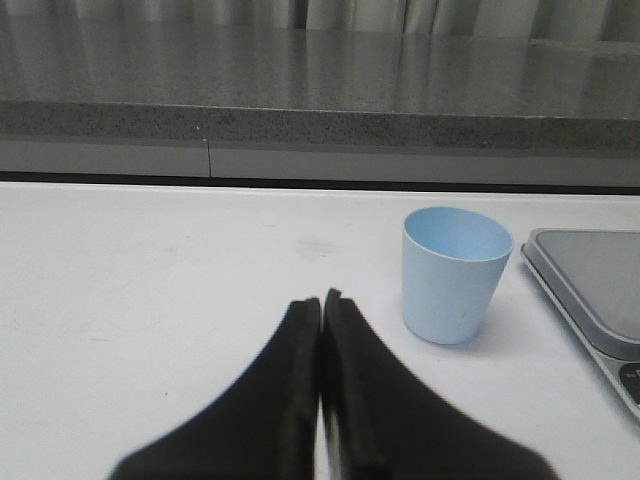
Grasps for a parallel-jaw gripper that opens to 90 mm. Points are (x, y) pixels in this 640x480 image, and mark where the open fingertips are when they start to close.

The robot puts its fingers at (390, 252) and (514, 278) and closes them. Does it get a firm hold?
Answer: Yes

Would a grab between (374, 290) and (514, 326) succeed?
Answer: No

